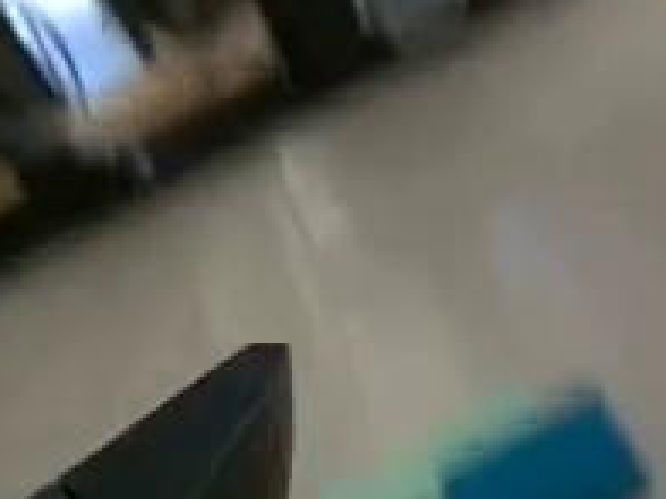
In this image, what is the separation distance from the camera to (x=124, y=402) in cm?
51.5

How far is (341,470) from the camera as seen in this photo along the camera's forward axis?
42.2 cm

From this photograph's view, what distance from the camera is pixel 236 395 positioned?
0.092 meters

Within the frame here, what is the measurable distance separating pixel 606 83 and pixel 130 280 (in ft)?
0.873

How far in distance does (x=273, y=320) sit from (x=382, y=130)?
5.33 inches

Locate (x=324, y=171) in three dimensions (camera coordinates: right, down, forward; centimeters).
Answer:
(-0.3, -4.2, 58.7)

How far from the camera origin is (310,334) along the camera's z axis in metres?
0.491

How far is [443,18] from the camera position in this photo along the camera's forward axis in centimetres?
62.5

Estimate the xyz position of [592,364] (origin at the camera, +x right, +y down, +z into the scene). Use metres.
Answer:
(0.096, 0.042, 0.403)

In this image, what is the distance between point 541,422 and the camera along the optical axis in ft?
1.161

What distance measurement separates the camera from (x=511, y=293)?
0.450 meters

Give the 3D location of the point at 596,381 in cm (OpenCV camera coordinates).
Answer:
(9.6, 4.8, 39.7)

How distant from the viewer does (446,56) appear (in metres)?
0.620

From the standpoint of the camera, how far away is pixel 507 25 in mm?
614

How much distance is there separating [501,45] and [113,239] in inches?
9.53
